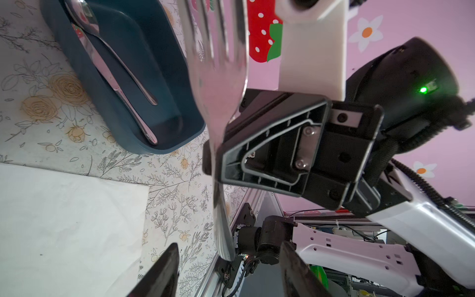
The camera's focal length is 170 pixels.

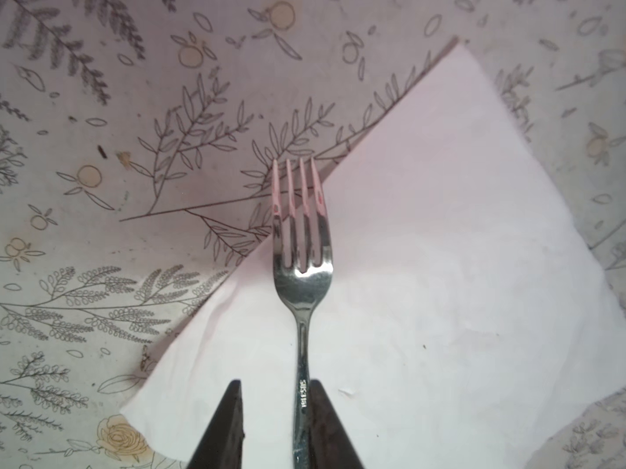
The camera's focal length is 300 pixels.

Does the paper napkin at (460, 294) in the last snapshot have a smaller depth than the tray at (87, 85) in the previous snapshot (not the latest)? Yes.
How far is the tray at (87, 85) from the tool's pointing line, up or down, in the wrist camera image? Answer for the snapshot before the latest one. Up: 6.9 cm.
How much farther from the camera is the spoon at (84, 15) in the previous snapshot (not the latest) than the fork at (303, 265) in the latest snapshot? 11.4 cm.
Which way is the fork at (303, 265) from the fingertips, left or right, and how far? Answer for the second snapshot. Right: 1.2 cm.
